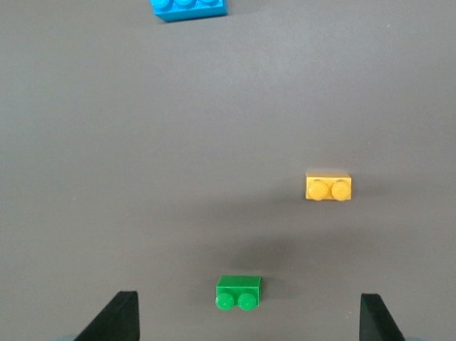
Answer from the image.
Operator: The yellow block at pixel <322, 185> is the goal: which vertical direction on screen gets the blue brick at pixel <184, 1> there?
A: down
B: up
Robot: A
Operator: With the blue brick at pixel <184, 1> as the goal, is the required motion of the yellow block at pixel <322, 185> to the left or to the right in the image?
A: right
B: left
Robot: B
Operator: Hey, if I nudge the gripper 80 cm forward, are the fingertips going to end up short of the blue brick at pixel <184, 1>?
A: Yes
B: No
Robot: B
Operator: Relative position in the image: is the green brick at pixel <240, 291> right or left of the yellow block at pixel <322, 185>?
A: right
B: left
Robot: B
Operator: Does pushing the gripper 17 cm ahead make its fingertips undershoot the green brick at pixel <240, 291>?
A: Yes
B: No
Robot: A
Operator: The green brick at pixel <240, 291> won't move. To reach it, does the yellow block at pixel <322, 185> go up or down in the image?
A: up
B: down
Robot: B
